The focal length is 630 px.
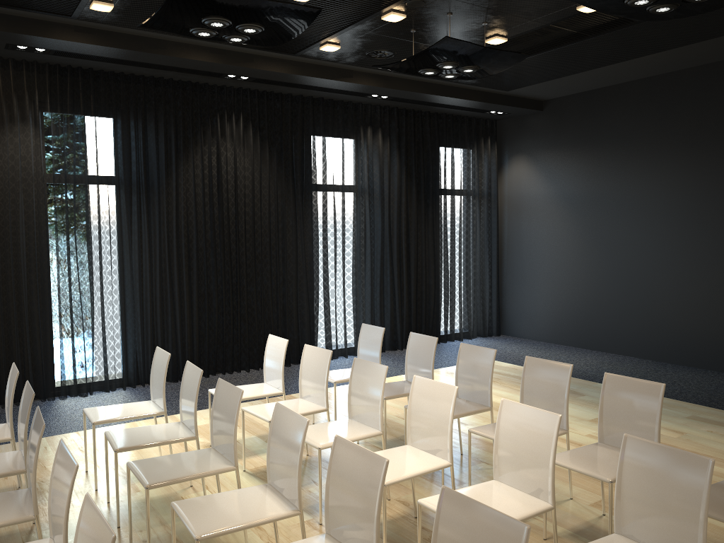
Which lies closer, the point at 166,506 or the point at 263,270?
the point at 166,506

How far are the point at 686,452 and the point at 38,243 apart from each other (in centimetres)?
621

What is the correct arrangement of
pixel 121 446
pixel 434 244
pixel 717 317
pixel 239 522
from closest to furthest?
pixel 239 522 → pixel 121 446 → pixel 717 317 → pixel 434 244

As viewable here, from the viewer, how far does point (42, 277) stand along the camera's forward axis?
6482 millimetres

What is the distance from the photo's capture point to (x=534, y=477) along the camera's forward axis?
9.69ft

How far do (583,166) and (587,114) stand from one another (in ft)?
2.39

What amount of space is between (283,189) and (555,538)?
5762 mm

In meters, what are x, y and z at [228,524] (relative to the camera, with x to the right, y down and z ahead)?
(-0.57, 1.09, 2.70)

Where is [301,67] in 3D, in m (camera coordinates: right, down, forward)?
(-0.69, -2.33, 7.15)

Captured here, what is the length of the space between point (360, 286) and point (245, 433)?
3.54m

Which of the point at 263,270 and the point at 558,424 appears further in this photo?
the point at 263,270

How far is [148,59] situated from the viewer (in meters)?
6.41

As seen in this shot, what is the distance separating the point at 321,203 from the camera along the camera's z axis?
8186 millimetres

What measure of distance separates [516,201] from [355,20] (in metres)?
5.03

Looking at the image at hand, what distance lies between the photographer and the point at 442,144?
9.38 meters

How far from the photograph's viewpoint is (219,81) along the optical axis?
7394mm

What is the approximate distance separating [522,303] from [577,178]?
84.9 inches

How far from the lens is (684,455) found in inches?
94.0

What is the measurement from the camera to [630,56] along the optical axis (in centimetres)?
710

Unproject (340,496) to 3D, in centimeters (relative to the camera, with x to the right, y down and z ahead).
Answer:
(-9, 91, 254)

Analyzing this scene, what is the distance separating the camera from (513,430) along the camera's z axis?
3.08 metres

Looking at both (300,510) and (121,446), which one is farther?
(121,446)

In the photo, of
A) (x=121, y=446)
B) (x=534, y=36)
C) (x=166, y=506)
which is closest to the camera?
(x=121, y=446)
